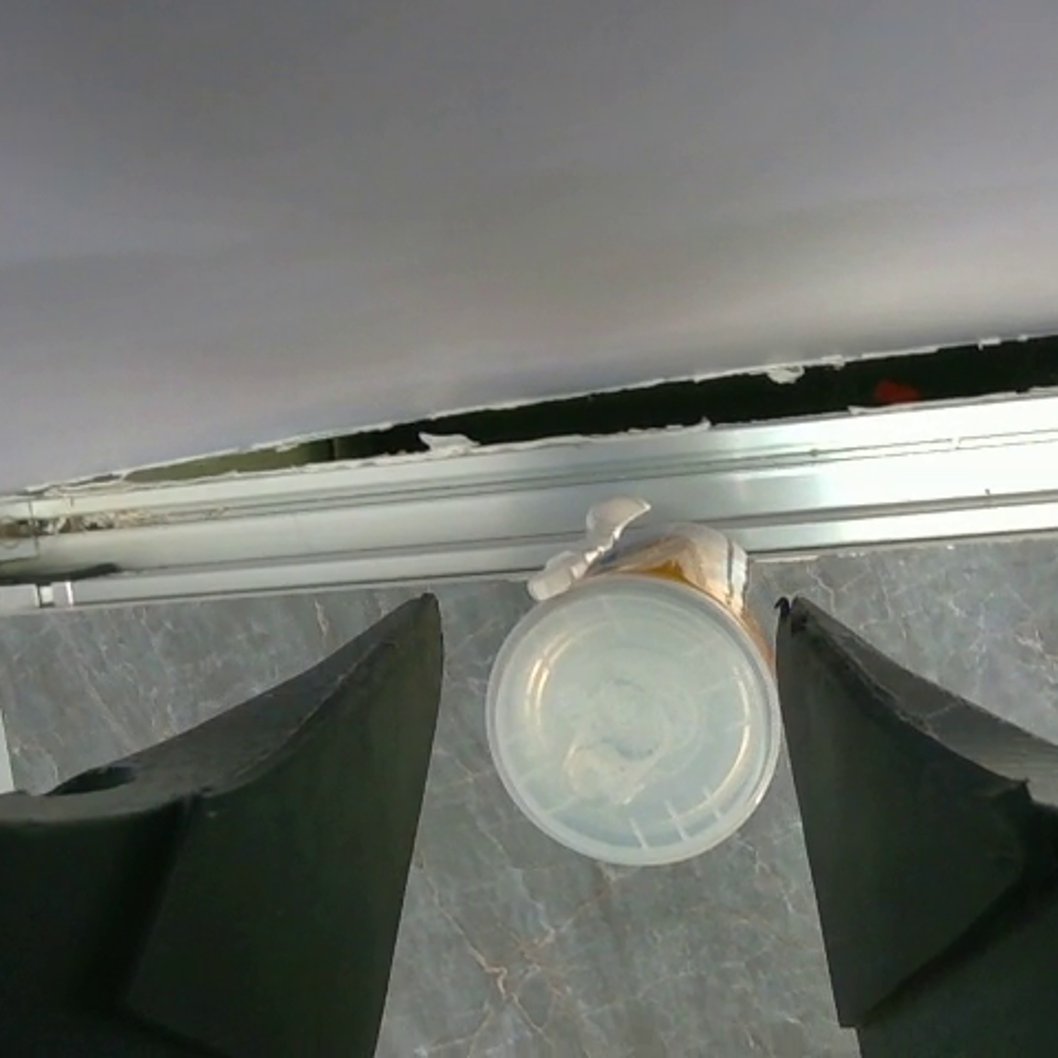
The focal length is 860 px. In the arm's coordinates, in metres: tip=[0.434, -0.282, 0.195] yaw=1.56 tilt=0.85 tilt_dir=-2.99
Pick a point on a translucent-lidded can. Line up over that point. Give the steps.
Translucent-lidded can: at (633, 704)
Where the gripper would land: (639, 600)
Error right in the picture ≈ -0.002 m
Error up in the picture ≈ -0.023 m
Picture right, in the arm's axes = (cos(yaw), sin(yaw)) = (cos(1.56), sin(1.56)) = (0.011, 1.000)
Picture up, in the arm's axes = (-sin(yaw), cos(yaw)) = (-1.000, 0.011)
Move = error right * picture right + error up * picture up = -0.002 * (0.011, 1.000) + (-0.023) * (-1.000, 0.011) = (0.023, -0.002) m
Goal = tip + move = (0.434, -0.282) + (0.023, -0.002) = (0.457, -0.284) m
Length of the move = sqrt(0.023^2 + (-0.002)^2) = 0.023 m
Lined up to begin with (within 0.02 m)? 0.023 >= 0.02, so no
